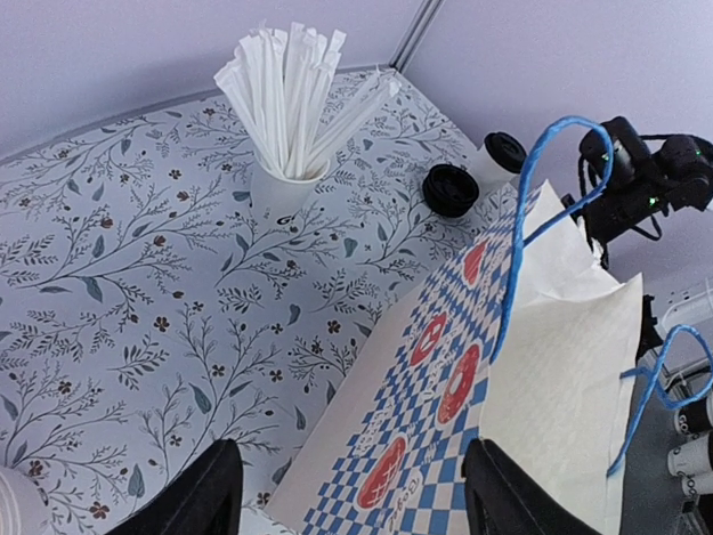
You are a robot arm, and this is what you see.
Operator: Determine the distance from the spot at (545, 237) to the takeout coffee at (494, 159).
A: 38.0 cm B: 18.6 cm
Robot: A
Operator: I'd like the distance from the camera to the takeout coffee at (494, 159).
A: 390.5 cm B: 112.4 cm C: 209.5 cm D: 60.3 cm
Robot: D
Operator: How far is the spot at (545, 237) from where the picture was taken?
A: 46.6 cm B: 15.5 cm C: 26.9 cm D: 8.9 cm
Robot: C
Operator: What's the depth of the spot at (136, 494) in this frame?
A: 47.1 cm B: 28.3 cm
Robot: B
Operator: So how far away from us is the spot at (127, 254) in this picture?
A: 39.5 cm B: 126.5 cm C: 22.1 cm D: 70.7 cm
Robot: A
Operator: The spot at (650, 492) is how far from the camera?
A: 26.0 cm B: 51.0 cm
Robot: B
